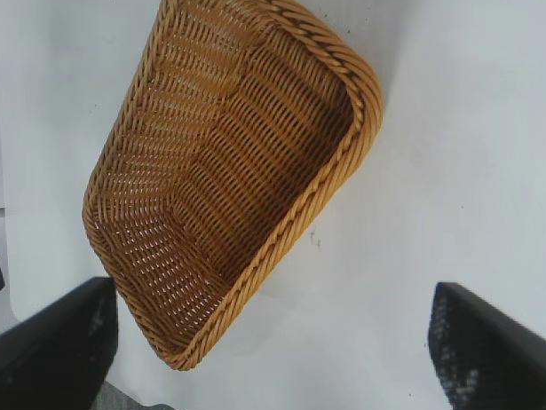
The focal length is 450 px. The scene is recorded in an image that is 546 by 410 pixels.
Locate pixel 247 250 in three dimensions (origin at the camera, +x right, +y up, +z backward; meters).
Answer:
(-0.022, -0.039, -0.386)

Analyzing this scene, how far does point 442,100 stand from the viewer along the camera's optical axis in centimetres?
29.0

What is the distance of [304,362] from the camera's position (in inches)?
14.48

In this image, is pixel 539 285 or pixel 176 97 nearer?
pixel 539 285

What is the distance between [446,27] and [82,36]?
15.44 inches

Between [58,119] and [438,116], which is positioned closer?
[438,116]

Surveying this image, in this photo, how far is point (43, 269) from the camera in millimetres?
586

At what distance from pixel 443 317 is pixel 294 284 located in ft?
0.842

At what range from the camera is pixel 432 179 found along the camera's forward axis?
0.297 meters

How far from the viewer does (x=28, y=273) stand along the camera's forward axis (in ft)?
1.997

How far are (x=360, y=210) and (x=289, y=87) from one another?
0.108 meters

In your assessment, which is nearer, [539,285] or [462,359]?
[462,359]

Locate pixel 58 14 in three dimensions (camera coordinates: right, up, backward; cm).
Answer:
(-24.7, 22.0, -52.5)

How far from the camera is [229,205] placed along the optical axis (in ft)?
1.288

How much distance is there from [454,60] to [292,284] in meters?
0.201

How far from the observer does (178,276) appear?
0.391 meters

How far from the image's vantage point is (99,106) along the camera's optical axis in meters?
0.493

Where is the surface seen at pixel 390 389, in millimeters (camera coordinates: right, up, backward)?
(83, -130, -327)

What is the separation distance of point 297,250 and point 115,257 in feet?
0.495

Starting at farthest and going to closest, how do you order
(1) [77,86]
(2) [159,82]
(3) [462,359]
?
(1) [77,86] → (2) [159,82] → (3) [462,359]

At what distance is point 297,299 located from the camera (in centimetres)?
36.7

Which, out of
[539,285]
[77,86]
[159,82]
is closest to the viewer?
[539,285]

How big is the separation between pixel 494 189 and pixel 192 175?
0.250 metres
